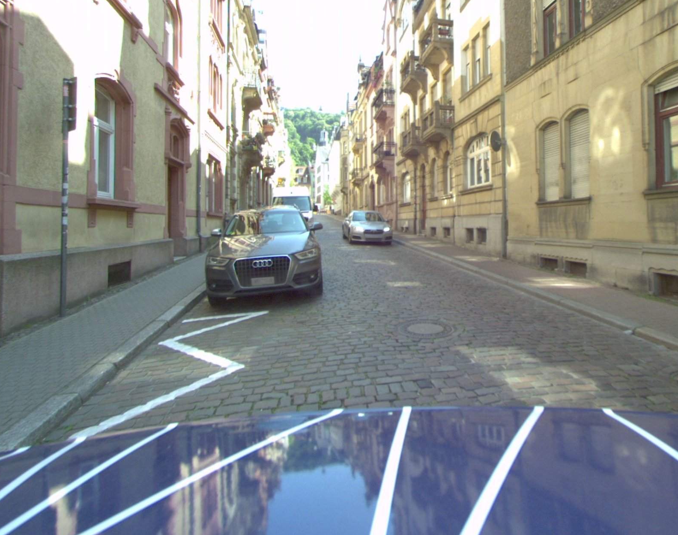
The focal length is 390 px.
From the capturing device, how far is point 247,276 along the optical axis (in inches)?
241

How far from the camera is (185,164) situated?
39.2 ft

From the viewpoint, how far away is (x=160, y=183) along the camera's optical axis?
10.2 metres

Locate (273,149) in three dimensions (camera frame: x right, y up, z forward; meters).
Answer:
(-6.45, 12.43, 41.36)

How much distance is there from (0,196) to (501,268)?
9.46 meters

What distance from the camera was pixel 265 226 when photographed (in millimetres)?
7562

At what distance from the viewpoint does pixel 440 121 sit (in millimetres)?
15799

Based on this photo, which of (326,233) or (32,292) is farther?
(326,233)

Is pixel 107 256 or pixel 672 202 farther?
pixel 107 256

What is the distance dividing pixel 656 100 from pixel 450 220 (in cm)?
981

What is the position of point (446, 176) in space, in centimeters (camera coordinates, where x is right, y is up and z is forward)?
(469, 386, 1575)

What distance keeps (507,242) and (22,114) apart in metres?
10.0

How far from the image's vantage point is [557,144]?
8104 millimetres

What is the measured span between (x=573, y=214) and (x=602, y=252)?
115 cm

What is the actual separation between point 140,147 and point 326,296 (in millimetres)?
5267

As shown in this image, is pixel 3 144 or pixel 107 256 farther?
pixel 107 256

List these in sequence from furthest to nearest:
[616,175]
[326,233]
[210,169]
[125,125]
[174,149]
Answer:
[326,233]
[210,169]
[174,149]
[125,125]
[616,175]

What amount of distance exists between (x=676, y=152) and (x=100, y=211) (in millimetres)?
10442

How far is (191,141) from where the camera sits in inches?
496

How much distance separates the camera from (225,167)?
17699 millimetres

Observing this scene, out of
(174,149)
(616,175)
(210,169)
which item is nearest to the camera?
(616,175)

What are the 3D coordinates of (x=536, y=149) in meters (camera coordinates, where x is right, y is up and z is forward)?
(4.92, 2.88, 8.66)

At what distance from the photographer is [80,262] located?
672 centimetres
